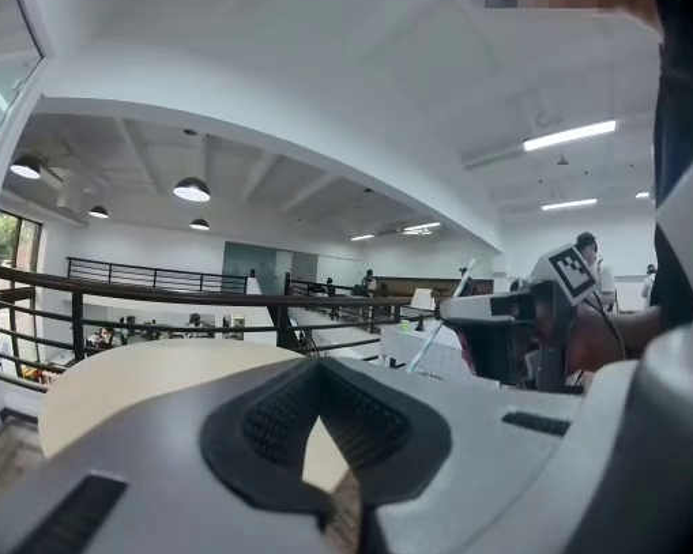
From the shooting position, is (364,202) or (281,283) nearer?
(364,202)

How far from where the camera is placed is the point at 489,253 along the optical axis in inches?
221.69

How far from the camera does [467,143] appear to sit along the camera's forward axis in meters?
3.021

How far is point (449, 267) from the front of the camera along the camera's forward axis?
626.4 centimetres

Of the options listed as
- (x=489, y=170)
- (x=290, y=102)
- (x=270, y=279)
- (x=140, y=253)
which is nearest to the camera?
(x=290, y=102)

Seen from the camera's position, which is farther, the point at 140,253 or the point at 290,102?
the point at 140,253

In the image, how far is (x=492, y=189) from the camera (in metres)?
4.211

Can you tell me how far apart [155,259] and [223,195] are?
2.972m

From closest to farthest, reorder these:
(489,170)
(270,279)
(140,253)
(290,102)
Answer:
(290,102) < (489,170) < (140,253) < (270,279)

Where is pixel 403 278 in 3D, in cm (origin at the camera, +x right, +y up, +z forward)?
(194.7, -5.7, 696.0)

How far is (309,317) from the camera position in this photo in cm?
594.9

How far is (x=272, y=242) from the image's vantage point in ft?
22.583

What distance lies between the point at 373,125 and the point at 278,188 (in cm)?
419.3

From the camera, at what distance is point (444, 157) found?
2970 mm

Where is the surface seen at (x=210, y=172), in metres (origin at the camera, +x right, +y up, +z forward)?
(-3.415, 2.655, 4.117)

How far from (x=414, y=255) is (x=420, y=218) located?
4.071 feet

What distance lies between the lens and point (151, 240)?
4542 millimetres

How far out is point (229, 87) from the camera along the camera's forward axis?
0.992 meters

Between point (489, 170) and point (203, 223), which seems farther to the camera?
point (203, 223)

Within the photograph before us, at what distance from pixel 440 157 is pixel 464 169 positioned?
1077mm

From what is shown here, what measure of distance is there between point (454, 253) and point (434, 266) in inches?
28.16

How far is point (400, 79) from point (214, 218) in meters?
6.195

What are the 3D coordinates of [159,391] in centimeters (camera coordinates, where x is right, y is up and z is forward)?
(-55.2, -36.9, 43.7)
